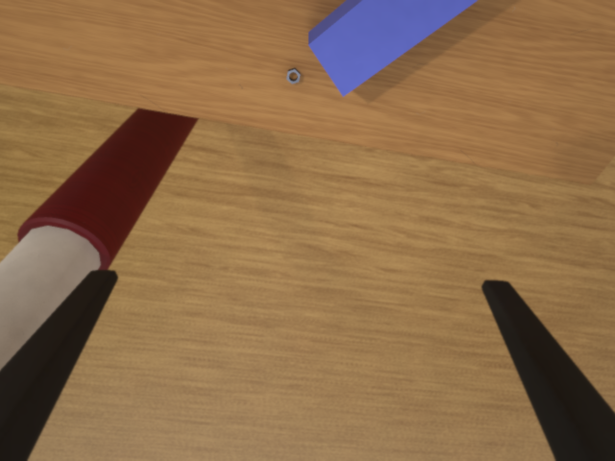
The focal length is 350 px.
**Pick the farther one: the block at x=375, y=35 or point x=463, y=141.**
Point x=463, y=141.

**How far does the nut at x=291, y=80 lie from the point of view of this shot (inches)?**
10.5 in.

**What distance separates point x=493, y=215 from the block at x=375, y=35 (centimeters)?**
130.2 cm.

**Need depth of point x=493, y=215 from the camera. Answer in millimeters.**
1332 mm.

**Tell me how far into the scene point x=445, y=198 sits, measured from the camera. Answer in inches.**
50.4 in.

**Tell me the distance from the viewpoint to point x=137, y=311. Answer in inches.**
67.7 in.

